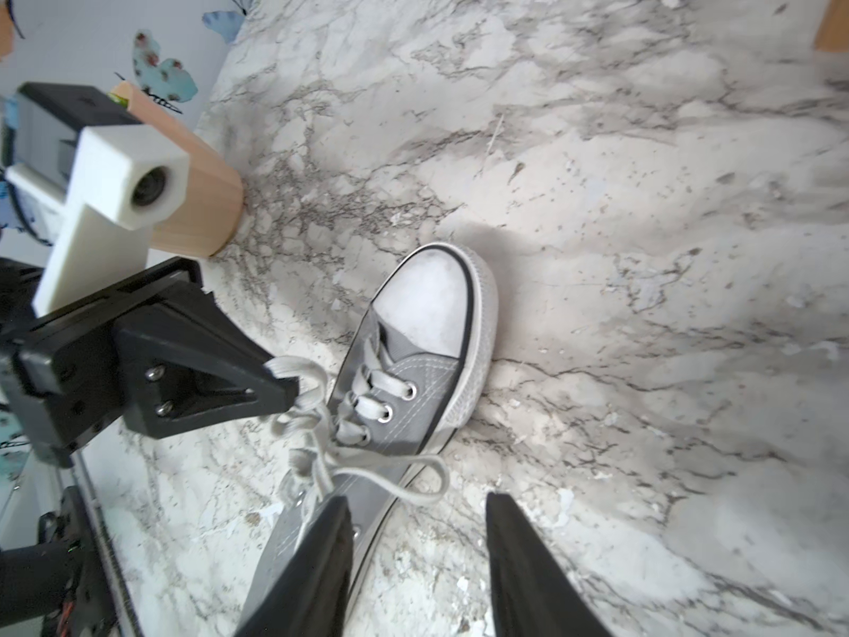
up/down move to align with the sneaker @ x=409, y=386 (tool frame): 2.4cm down
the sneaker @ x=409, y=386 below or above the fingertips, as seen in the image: above
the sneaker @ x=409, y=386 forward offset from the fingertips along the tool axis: 8.7cm
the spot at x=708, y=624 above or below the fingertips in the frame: below
